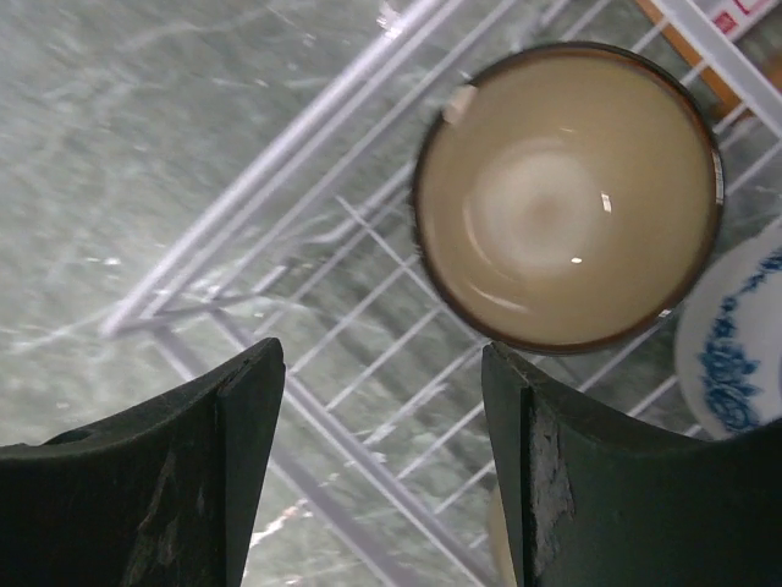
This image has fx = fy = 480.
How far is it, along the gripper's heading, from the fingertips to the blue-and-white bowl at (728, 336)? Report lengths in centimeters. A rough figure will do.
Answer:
~3cm.
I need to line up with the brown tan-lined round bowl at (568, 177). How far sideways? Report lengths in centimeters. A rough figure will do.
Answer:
Right 7cm.
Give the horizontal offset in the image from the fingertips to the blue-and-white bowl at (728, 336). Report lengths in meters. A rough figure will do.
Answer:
Right 0.15m.
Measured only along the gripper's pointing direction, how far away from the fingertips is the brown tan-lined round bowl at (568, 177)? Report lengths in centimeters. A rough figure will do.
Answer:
~8cm.
